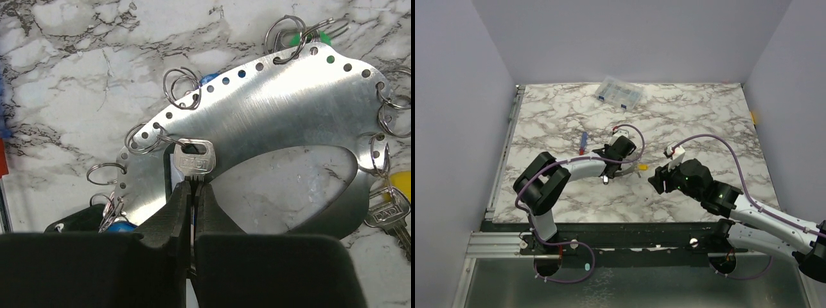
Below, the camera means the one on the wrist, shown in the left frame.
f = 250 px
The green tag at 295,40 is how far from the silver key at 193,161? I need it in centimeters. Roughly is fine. approximately 9 cm
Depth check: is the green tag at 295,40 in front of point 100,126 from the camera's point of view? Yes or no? yes
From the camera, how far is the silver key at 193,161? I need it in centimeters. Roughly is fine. approximately 15 cm
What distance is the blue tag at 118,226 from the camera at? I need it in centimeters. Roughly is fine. approximately 16 cm
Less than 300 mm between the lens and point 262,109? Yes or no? yes
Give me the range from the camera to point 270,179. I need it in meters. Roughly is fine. approximately 0.15 m
